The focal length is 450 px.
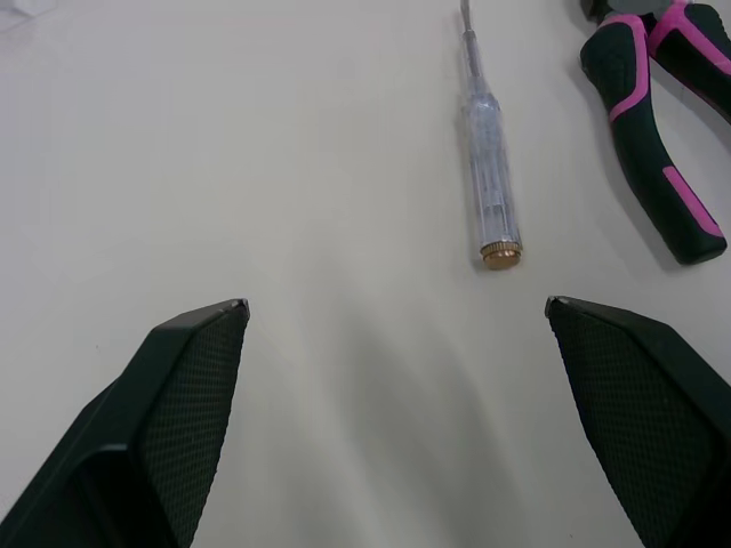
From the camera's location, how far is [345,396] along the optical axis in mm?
153

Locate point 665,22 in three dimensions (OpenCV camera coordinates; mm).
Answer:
(116, -97, 169)

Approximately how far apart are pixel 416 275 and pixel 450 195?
3.6cm

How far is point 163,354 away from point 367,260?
0.112m

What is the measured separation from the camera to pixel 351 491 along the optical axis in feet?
0.462

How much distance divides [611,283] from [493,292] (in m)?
0.040

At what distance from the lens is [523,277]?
15.7 cm

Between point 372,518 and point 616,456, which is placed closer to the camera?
point 616,456

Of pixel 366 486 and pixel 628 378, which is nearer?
pixel 628 378

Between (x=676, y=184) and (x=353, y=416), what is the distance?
0.133 m

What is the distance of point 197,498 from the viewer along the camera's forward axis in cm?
7.2

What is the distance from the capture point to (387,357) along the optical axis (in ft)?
0.511

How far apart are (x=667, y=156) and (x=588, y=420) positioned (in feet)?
0.375

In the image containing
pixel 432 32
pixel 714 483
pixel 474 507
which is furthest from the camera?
pixel 432 32

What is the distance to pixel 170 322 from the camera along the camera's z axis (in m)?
0.077

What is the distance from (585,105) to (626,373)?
0.150 m

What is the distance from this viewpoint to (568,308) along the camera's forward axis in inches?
3.64

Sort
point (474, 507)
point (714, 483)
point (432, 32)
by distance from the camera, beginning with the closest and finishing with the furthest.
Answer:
1. point (714, 483)
2. point (474, 507)
3. point (432, 32)

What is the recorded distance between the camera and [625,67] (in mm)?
166

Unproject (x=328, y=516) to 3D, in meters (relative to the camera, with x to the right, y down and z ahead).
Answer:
(-0.011, 0.076, 0.139)

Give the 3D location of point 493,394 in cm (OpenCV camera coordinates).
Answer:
(4.1, 3.8, 14.1)

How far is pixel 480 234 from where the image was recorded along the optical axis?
0.530 ft

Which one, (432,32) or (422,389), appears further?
(432,32)
